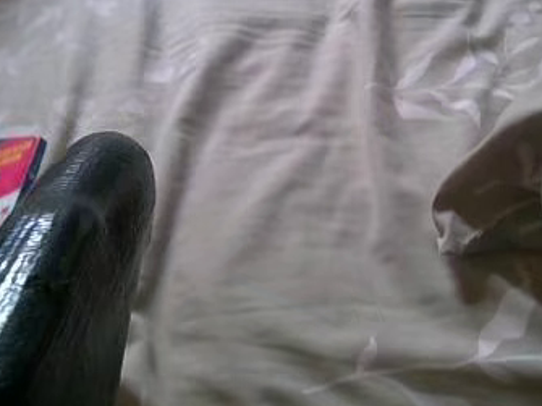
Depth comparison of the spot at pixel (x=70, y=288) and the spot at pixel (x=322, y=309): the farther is the spot at pixel (x=322, y=309).
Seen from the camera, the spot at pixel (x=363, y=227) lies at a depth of 17 inches.
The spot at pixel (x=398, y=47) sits 21 inches from the camera.
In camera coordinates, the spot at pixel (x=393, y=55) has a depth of 21 inches.
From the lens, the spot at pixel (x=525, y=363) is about 15 inches away.
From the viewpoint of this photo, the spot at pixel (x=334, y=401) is 15 inches away.
